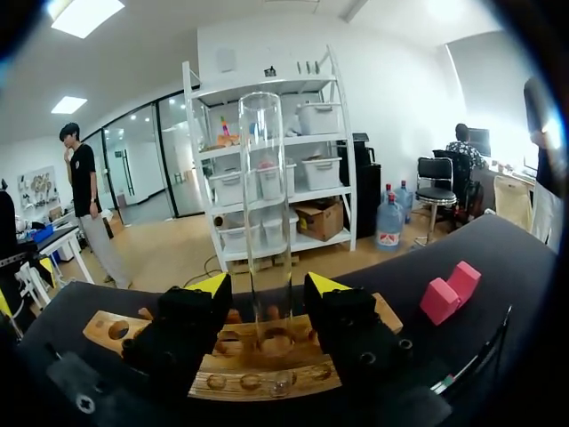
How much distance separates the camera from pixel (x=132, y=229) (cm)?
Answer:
about 292.8 centimetres
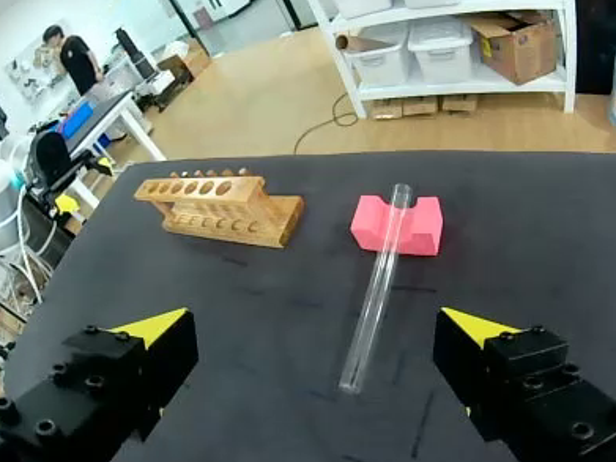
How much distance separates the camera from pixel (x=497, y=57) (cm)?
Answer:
about 120.2 centimetres
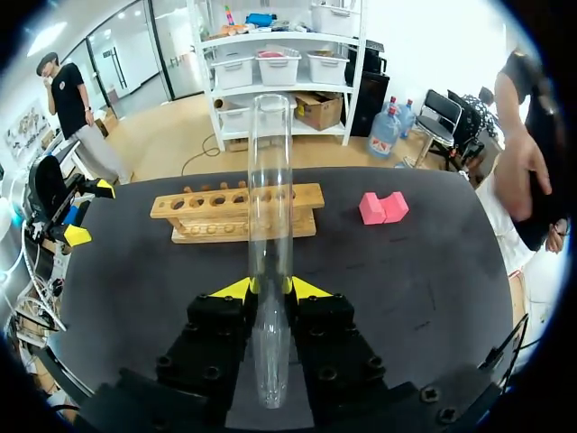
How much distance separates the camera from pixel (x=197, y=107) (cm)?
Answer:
about 231.1 centimetres
